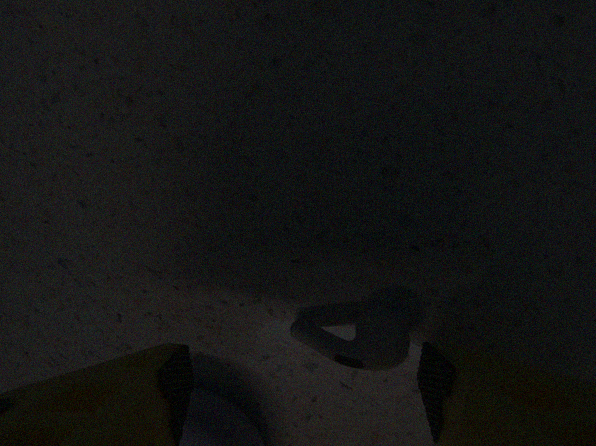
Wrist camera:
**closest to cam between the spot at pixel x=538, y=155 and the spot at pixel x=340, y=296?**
The spot at pixel x=538, y=155

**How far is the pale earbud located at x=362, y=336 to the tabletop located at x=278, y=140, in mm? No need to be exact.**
58 mm

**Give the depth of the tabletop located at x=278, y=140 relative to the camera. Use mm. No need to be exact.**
99 mm

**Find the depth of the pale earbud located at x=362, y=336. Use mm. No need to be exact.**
100 mm

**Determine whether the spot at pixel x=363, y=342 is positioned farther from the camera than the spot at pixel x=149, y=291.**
No

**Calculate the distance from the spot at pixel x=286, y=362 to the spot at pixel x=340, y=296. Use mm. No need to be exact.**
30 mm

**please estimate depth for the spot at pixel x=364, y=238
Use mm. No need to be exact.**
98 mm

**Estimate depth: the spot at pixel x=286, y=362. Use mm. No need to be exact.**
115 mm

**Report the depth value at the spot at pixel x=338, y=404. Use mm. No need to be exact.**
113 mm

